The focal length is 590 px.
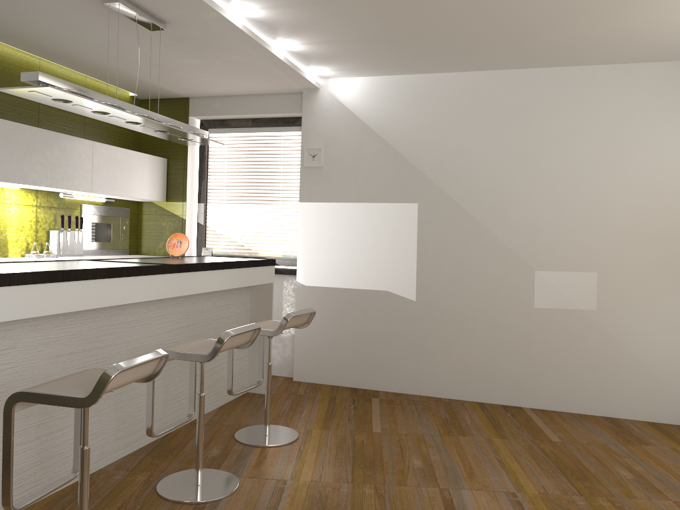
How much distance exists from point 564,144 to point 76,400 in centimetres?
403

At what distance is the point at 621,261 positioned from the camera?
457cm

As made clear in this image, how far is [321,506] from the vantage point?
9.53 feet

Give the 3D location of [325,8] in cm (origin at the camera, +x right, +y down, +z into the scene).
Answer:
(-9, -154, 368)

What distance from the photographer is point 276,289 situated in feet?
18.3

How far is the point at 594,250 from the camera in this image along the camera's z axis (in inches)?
182

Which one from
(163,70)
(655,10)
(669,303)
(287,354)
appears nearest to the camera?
(655,10)

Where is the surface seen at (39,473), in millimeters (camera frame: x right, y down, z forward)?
(-1453, 1055, 2848)

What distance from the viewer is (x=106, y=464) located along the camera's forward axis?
331 centimetres

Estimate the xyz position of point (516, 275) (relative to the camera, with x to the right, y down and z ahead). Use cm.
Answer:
(145, 17, 481)

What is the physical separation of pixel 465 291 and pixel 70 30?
3537 millimetres

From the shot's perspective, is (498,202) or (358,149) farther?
(358,149)

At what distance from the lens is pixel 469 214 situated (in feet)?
16.2

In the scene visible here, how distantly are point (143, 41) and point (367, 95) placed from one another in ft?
6.30

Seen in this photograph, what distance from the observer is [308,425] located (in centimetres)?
415

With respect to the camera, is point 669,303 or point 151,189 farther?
point 151,189

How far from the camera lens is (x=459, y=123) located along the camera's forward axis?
16.2ft

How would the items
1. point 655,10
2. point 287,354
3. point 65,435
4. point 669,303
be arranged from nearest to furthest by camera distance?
point 65,435 < point 655,10 < point 669,303 < point 287,354

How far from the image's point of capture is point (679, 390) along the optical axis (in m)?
4.47

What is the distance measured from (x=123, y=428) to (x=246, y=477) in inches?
32.0

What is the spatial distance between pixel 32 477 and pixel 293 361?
292 cm

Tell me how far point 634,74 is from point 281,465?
385cm

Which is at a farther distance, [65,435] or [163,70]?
[163,70]
